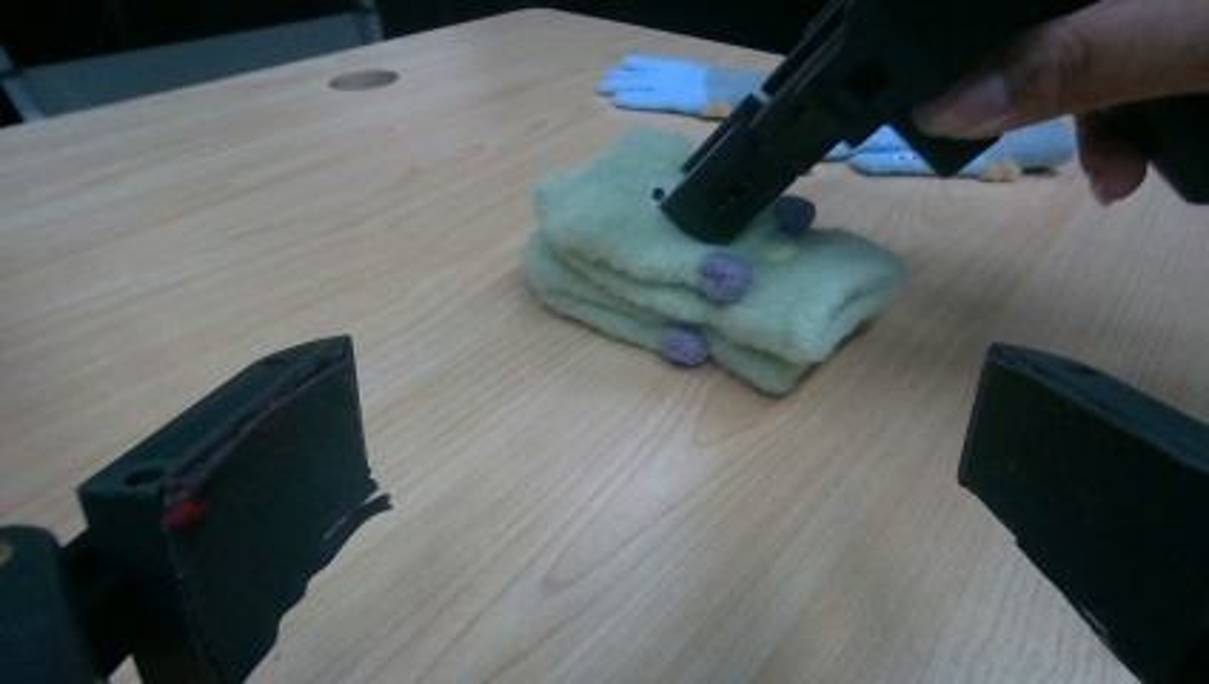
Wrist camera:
[request] the purple pom-pom seen at (722, 269), width
Answer in millimetres. Roughly is fine. Digits only.
[reply] 15
[request] Between the purple pom-pom seen at (722, 269) and the fuzzy green sock seen at (754, 306), how far is it? Answer in millimetres. Roughly is fine. Digits only.
[reply] 15
[request] Need depth of the fuzzy green sock seen at (754, 306) from the camera. Answer in millimetres. Roughly is fine. Digits only.
[reply] 184
